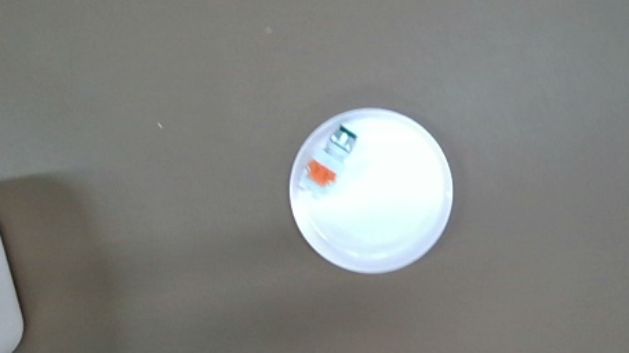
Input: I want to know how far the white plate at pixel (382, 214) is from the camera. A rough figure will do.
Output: 0.62 meters
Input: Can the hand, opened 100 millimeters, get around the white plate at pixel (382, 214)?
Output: no
